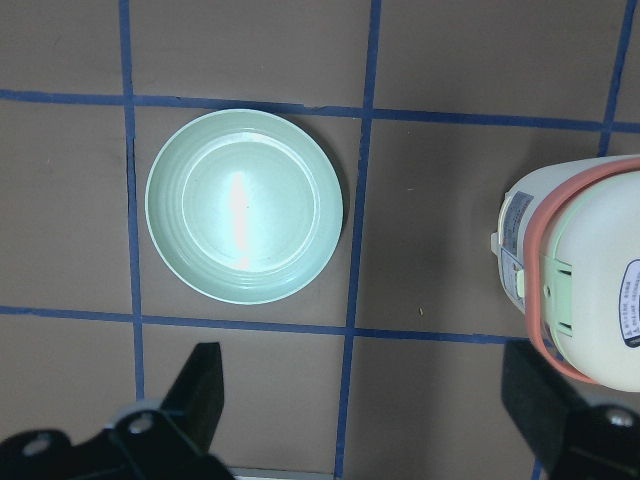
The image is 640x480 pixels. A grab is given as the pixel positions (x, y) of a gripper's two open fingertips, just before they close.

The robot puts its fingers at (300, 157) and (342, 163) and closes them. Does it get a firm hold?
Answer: No

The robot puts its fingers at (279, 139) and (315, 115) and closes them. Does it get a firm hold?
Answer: No

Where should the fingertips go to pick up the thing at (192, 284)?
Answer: [[205, 106], [217, 147]]

